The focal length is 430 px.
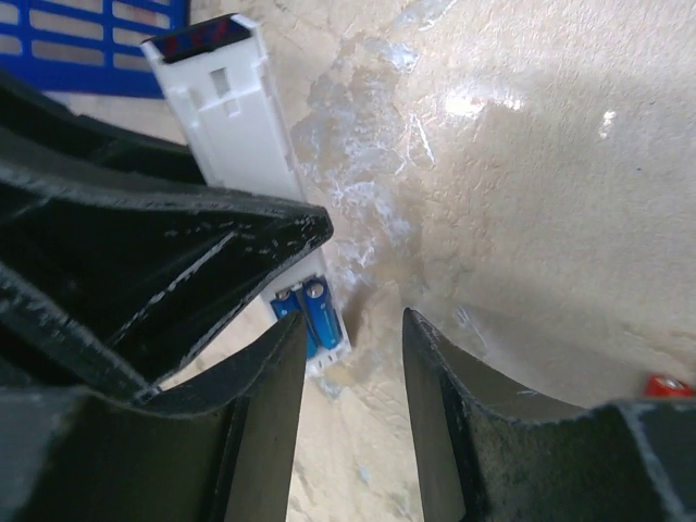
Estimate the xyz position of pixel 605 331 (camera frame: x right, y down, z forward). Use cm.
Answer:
(7.9, 2.0, 13.4)

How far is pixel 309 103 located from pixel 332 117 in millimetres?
20

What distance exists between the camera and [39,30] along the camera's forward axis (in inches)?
9.47

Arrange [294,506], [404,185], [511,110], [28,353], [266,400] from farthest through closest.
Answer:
[294,506] > [404,185] > [511,110] > [28,353] > [266,400]

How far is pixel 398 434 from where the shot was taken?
20.2 cm

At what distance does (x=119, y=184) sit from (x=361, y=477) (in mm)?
188

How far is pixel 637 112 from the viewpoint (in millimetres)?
122

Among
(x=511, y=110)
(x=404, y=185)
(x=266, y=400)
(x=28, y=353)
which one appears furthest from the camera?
(x=404, y=185)

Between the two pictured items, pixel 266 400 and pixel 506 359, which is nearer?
pixel 266 400

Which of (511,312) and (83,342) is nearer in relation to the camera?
(83,342)

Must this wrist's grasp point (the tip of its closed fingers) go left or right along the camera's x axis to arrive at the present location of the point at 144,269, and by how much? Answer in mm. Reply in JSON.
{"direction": "left", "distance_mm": 60}

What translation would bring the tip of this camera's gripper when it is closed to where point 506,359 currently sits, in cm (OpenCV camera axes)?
(5.7, 1.6, 1.0)

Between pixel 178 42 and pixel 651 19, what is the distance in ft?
0.422

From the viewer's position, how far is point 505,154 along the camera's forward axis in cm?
15.1

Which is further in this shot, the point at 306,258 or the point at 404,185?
the point at 404,185

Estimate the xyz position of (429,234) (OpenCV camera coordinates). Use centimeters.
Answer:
(3.0, -1.4, 17.8)

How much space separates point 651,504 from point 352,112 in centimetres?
19.4

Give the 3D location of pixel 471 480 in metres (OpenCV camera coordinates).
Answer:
(0.017, 0.031, 0.061)

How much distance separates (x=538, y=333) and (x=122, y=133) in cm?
15.5

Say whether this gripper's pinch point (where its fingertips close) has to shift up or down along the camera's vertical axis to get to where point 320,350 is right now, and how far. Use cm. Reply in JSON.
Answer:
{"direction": "down", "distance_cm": 2.0}

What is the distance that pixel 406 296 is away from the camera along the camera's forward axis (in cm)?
19.0

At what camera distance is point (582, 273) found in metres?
0.137

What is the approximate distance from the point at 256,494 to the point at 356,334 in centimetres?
14.0

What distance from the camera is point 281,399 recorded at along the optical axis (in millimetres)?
99

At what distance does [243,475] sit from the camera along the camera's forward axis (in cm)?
6.7

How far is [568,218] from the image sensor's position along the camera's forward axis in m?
0.138

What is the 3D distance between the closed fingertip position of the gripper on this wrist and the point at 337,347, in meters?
0.054
